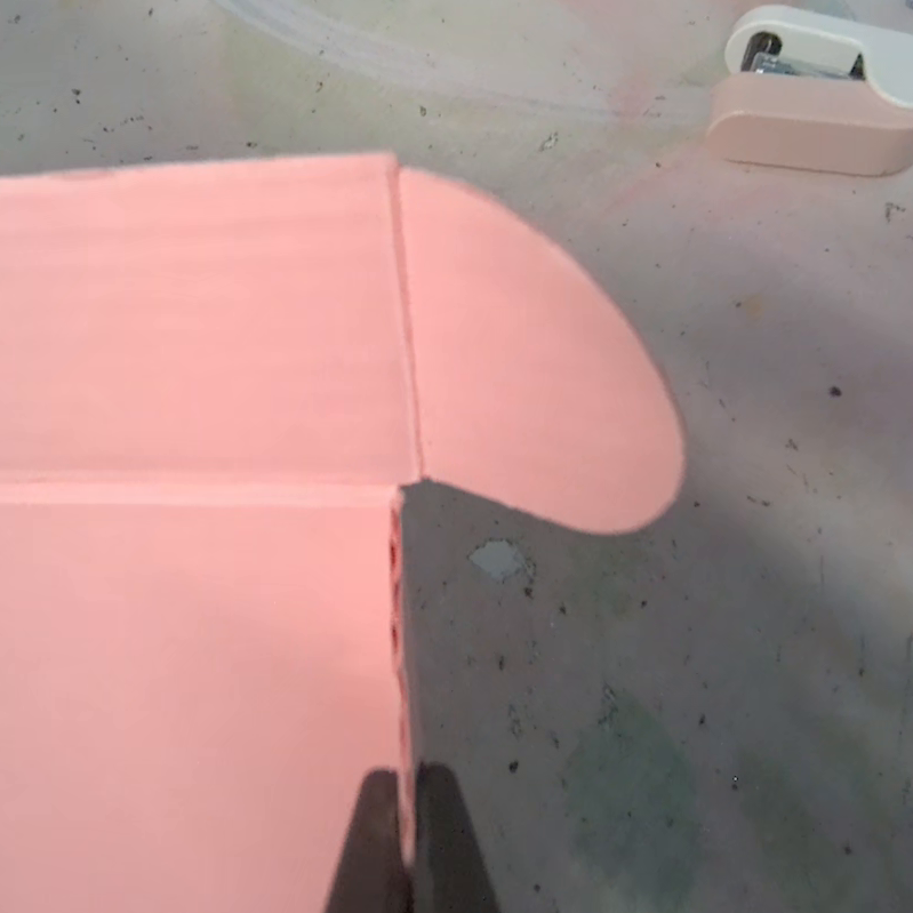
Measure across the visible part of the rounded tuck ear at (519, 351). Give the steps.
Physical size ≈ 2.4 cm
Opposite edges: (413, 361), (640, 340)
Size in the image = √((640 - 413)² + (361 - 340)²) = 228 px
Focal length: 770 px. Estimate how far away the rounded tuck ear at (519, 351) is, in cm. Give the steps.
Depth = focal length × physical size / size in the image = 770 × 2.4 / 228 = 8.1 cm
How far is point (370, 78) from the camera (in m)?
0.295
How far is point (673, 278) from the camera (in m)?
0.244
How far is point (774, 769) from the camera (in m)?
0.188
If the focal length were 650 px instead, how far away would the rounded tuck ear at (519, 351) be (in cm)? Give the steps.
Depth = focal length × physical size / size in the image = 650 × 2.4 / 228 = 6.8 cm
